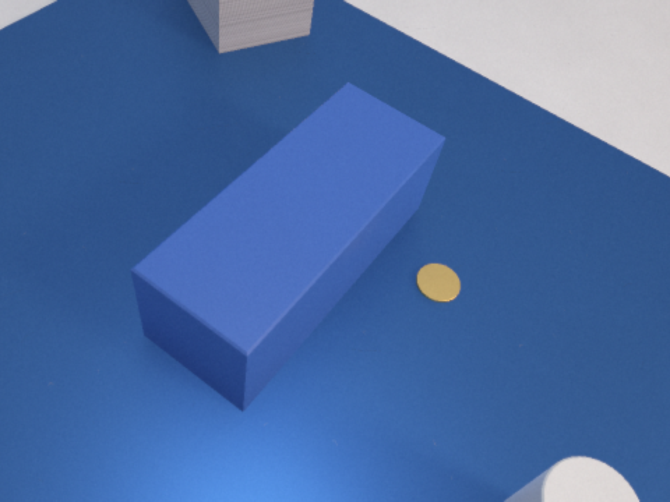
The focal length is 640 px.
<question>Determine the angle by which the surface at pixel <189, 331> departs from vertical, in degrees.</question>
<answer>0</answer>
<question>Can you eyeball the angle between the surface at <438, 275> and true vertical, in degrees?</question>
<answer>90</answer>
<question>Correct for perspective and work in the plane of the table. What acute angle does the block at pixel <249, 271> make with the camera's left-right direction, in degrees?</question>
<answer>55</answer>
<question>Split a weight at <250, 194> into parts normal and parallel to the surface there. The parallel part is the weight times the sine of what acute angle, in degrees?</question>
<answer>0</answer>
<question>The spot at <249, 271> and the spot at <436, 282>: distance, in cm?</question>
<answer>12</answer>
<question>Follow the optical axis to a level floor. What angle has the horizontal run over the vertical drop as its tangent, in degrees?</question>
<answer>36</answer>
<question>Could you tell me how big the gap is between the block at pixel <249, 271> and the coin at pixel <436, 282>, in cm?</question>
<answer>2</answer>
